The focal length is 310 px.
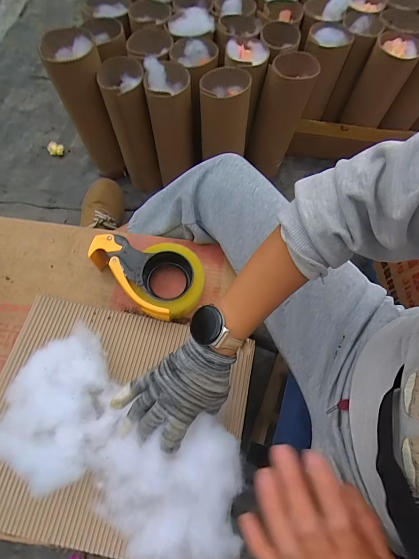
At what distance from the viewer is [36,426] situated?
0.340 metres

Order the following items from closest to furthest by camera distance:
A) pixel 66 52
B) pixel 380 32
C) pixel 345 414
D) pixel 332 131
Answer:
1. pixel 345 414
2. pixel 66 52
3. pixel 380 32
4. pixel 332 131

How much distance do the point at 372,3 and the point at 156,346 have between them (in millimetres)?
878

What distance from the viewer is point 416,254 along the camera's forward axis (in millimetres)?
279

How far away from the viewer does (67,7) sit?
1011 millimetres

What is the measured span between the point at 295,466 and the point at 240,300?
153 millimetres

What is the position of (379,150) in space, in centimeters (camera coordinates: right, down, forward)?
(13.6, -10.4, 25.1)

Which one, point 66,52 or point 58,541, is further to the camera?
point 66,52

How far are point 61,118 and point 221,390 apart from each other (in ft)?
2.874

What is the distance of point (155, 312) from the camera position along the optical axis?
17.56 inches

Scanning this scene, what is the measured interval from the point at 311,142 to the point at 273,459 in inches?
33.37

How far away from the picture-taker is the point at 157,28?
594 millimetres

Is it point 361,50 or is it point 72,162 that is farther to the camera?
point 72,162

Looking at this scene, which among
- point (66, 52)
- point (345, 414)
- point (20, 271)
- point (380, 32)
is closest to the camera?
point (345, 414)

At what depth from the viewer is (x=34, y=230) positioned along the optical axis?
20.83 inches

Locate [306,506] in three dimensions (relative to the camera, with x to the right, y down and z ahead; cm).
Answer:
(6.5, 15.2, 20.9)

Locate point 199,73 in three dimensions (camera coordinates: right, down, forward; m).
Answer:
(-0.020, -0.401, 0.609)

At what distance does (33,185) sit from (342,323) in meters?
0.796

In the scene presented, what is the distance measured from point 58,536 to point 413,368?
0.440 metres

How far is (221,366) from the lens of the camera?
0.335 metres

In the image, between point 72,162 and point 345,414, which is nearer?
point 345,414

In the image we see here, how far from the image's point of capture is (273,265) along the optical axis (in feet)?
1.009

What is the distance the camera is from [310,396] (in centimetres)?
42.1
